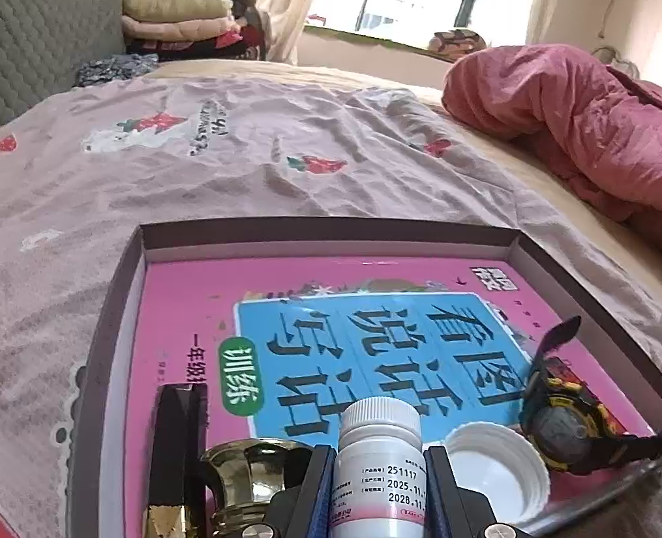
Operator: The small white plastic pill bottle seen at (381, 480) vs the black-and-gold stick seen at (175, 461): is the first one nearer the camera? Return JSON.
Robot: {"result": true}
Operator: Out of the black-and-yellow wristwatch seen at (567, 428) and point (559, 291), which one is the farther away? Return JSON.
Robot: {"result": "point (559, 291)"}
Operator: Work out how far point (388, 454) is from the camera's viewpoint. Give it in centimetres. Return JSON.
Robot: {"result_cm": 9.6}
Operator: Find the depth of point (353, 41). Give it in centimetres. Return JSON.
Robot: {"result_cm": 258.0}
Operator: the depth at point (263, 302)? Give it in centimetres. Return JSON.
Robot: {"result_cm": 23.8}
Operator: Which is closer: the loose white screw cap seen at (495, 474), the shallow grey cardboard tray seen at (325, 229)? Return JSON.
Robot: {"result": "loose white screw cap"}
